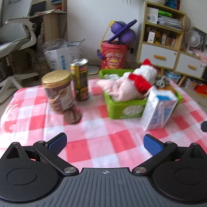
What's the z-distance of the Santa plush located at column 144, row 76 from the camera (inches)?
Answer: 13.3
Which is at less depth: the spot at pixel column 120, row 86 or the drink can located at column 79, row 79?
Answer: spot at pixel column 120, row 86
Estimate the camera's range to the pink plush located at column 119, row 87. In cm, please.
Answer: 29.2
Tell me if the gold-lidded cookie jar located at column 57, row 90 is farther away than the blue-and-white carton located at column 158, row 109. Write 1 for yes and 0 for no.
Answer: 1
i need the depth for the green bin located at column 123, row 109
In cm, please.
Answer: 31.1
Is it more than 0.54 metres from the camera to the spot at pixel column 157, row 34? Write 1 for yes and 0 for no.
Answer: 1
